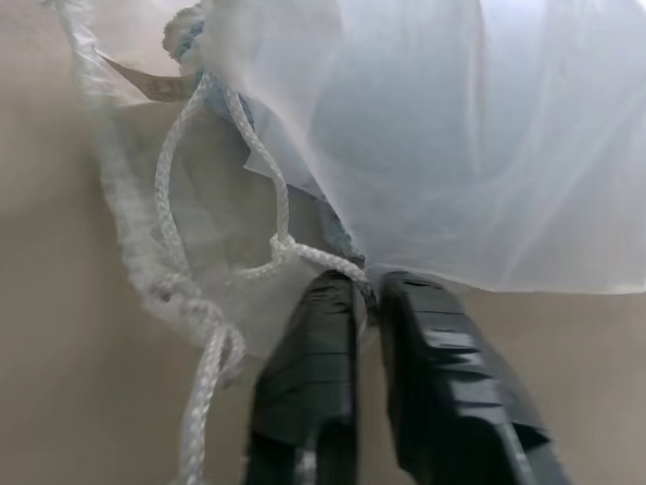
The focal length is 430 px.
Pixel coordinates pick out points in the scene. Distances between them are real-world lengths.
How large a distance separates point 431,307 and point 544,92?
0.062 m

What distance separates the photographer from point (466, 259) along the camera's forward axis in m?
0.105

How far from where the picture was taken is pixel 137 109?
0.448 feet

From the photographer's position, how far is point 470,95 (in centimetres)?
9.7

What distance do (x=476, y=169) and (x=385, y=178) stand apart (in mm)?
21

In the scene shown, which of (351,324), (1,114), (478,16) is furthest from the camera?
(1,114)

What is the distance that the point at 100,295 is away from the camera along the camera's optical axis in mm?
99

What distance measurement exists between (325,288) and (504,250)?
0.167 ft

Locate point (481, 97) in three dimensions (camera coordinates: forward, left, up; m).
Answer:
(0.098, -0.036, 0.033)

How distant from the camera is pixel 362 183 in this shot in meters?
0.099

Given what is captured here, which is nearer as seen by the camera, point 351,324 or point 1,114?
point 351,324

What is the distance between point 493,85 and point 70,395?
11.3 cm

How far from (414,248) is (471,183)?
0.020m

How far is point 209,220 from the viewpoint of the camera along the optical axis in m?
0.109

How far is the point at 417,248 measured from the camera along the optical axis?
0.102 meters

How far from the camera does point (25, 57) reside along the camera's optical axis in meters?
0.165

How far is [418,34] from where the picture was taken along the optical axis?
94 millimetres

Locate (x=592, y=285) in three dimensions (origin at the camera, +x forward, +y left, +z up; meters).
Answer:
(0.111, -0.070, -0.011)

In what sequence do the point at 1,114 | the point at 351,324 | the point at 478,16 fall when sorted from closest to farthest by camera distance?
1. the point at 351,324
2. the point at 478,16
3. the point at 1,114

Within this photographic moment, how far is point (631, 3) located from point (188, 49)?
112 millimetres

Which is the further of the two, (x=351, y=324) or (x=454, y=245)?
(x=454, y=245)

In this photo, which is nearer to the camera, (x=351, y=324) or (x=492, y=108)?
(x=351, y=324)

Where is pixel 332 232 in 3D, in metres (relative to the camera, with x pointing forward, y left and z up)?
(0.107, -0.002, 0.003)
